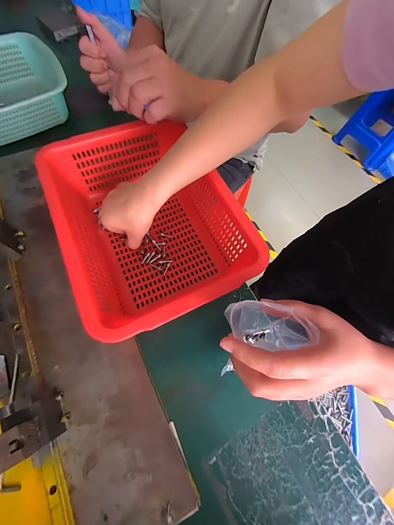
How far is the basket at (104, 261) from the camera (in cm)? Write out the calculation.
Edges: (115, 126), (174, 320)
Actual span: about 30.8 cm
Span in pixels = sqrt((174 - 115)^2 + (320 - 126)^2) = 203 px
Focal length: about 210 px
Depth = focal length * actual span / span in pixels = 210 * 30.8 / 203 = 31.9 cm
